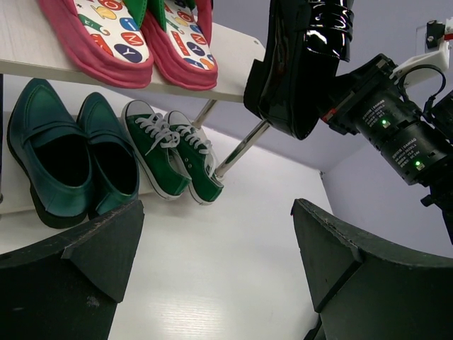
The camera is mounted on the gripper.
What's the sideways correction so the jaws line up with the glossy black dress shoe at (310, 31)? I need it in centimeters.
10.3 centimeters right.
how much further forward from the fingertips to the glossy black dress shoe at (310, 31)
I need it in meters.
Roughly 0.252 meters.
